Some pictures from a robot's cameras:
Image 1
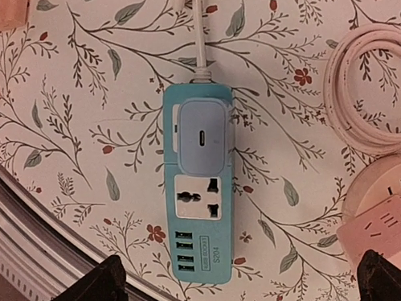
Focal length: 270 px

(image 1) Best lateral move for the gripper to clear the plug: left.
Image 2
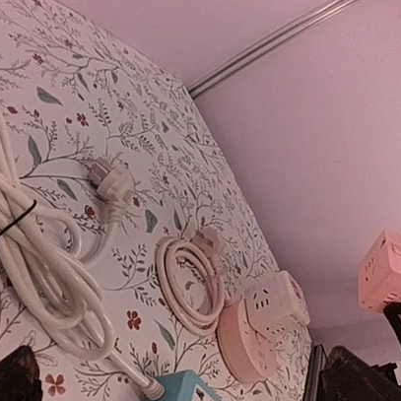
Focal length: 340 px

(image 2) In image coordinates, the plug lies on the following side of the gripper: left.
